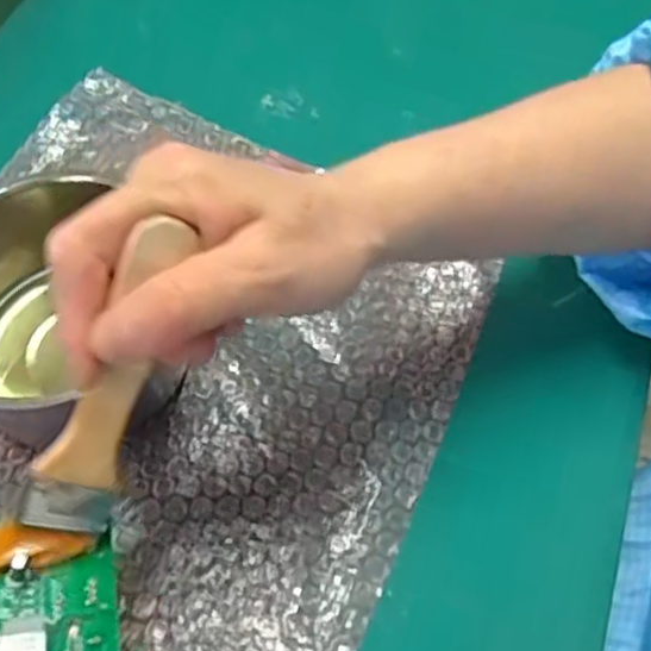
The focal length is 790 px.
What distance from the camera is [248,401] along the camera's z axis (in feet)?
1.24

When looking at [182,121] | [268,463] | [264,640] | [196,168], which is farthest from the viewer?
[182,121]

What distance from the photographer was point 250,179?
239 millimetres

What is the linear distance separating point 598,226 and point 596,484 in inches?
4.46

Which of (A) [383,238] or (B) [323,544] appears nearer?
(A) [383,238]

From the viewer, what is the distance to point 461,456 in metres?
0.36

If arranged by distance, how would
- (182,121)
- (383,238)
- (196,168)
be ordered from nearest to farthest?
(196,168)
(383,238)
(182,121)

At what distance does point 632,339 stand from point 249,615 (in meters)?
0.21

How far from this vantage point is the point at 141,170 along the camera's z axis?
0.23 metres

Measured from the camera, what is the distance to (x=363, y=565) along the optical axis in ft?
1.10

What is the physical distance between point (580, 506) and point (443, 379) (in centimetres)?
8.2

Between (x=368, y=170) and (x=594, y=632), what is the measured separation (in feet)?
0.68

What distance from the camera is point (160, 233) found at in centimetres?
23.1

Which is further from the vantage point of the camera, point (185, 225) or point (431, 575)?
point (431, 575)

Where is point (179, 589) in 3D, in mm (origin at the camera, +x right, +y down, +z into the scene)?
(-61, 109, 332)

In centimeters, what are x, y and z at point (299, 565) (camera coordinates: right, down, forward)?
(-1.1, 10.0, 33.7)

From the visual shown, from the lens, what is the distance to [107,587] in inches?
10.92

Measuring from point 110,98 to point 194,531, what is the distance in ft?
0.91

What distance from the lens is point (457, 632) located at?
1.078 feet

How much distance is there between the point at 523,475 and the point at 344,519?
8.2 centimetres

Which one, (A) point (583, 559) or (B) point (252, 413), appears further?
(B) point (252, 413)

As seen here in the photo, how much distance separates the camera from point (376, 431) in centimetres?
36.1

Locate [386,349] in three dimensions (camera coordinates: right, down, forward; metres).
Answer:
(0.029, 0.011, 0.385)
